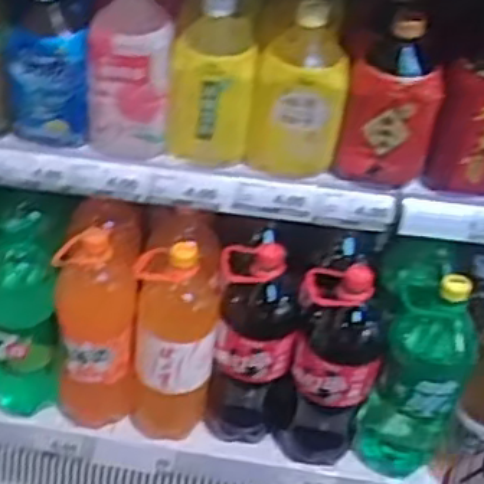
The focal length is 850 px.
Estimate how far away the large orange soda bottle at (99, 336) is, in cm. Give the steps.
Edges: (91, 225), (103, 426)
Actual size: about 27.2 cm
Apparent size = sqrt((103 - 91)^2 + (426 - 225)^2) = 201 px
Distance from the camera = focal length * actual size / apparent size = 850 * 27.2 / 201 = 115.0 cm
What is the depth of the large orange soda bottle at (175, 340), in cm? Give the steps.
Edges: (180, 241), (174, 440)
Actual size: about 26.4 cm
Apparent size = sqrt((180 - 174)^2 + (440 - 241)^2) = 199 px
Distance from the camera = focal length * actual size / apparent size = 850 * 26.4 / 199 = 112.8 cm
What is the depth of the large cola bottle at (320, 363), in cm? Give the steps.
Edges: (357, 263), (305, 463)
Actual size: about 26.5 cm
Apparent size = sqrt((357 - 305)^2 + (463 - 263)^2) = 207 px
Distance from the camera = focal length * actual size / apparent size = 850 * 26.5 / 207 = 108.8 cm
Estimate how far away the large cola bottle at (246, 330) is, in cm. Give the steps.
Edges: (265, 243), (244, 443)
Actual size: about 26.6 cm
Apparent size = sqrt((265 - 244)^2 + (443 - 243)^2) = 201 px
Distance from the camera = focal length * actual size / apparent size = 850 * 26.6 / 201 = 112.5 cm
